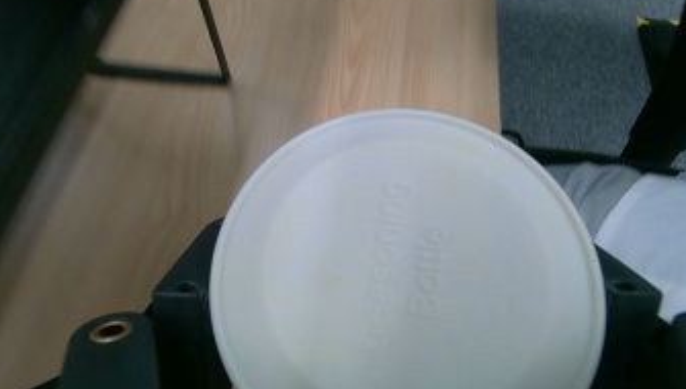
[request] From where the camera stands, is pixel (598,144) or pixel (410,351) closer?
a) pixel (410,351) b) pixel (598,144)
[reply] a) pixel (410,351)
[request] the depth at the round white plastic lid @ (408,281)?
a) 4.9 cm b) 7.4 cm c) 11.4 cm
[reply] b) 7.4 cm
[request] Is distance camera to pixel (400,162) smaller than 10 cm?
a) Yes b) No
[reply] a) Yes
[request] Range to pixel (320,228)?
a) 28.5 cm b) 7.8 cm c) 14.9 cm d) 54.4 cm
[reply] b) 7.8 cm
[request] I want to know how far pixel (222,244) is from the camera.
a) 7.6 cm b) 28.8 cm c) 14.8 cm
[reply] a) 7.6 cm
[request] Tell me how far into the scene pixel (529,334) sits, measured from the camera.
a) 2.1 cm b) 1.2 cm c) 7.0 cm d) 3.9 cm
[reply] c) 7.0 cm
